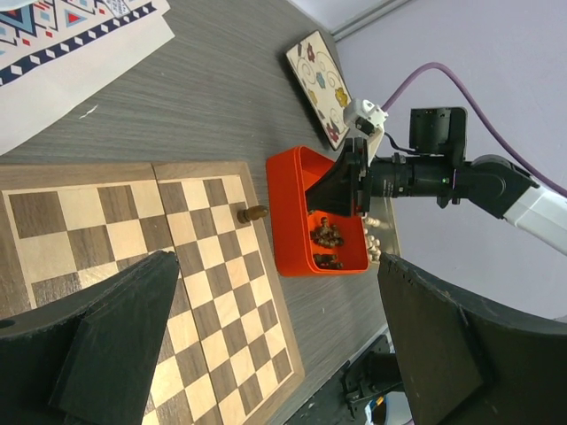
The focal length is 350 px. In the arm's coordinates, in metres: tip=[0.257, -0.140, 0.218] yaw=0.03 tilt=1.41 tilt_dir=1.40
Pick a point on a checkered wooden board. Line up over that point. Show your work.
Checkered wooden board: pixel (229, 367)
Spot straight below the gripper: (70, 307)
Offset right in the picture ≈ 0.150 m
Offset up in the picture ≈ -0.039 m
Picture right, in the arm's axes = (cos(yaw), sin(yaw)) = (cos(0.03), sin(0.03)) = (1.000, 0.030)
Picture up, in the arm's axes = (-sin(yaw), cos(yaw)) = (-0.030, 1.000)
Move = offset right × picture right + offset up × picture up = 0.150 × (1.000, 0.030) + (-0.039) × (-0.030, 1.000) = (0.151, -0.035) m
Target = tip + move = (0.257, -0.140) + (0.151, -0.035) = (0.408, -0.175) m
Distance to move = √(0.151² + (-0.035)²) = 0.155 m
Lined up already (within 0.02 m)? 0.155 ≥ 0.02, so no
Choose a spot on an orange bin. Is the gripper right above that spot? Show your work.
Orange bin: pixel (298, 167)
Spot straight below the gripper: (70, 307)
Offset right in the picture ≈ 0.226 m
Offset up in the picture ≈ 0.215 m
Picture right, in the arm's axes = (cos(yaw), sin(yaw)) = (cos(0.03), sin(0.03)) = (1.000, 0.030)
Picture up, in the arm's axes = (-sin(yaw), cos(yaw)) = (-0.030, 1.000)
Move = offset right × picture right + offset up × picture up = 0.226 × (1.000, 0.030) + 0.215 × (-0.030, 1.000) = (0.220, 0.222) m
Target = tip + move = (0.257, -0.140) + (0.220, 0.222) = (0.477, 0.082) m
Distance to move = √(0.220² + 0.222²) = 0.313 m
Lined up (within 0.02 m)? 0.313 ≥ 0.02, so no
